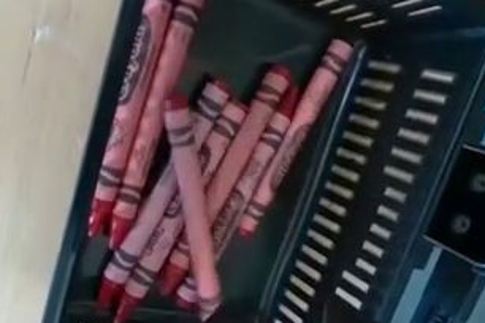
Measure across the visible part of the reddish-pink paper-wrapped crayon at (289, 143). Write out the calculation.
True span ≈ 8.0 cm
Endpoints: (242, 234), (344, 41)
Span in the image = √((344 − 242)² + (234 − 41)²) = 218 px
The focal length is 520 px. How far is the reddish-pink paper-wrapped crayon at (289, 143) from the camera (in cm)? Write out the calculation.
Depth = focal length × true span / span in the image = 520 × 8.0 / 218 = 19.1 cm
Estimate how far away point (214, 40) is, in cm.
17.3
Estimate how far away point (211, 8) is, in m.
0.169
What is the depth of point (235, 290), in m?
0.214
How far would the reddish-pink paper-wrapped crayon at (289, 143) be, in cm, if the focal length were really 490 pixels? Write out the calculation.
Depth = focal length × true span / span in the image = 490 × 8.0 / 218 = 18.0 cm
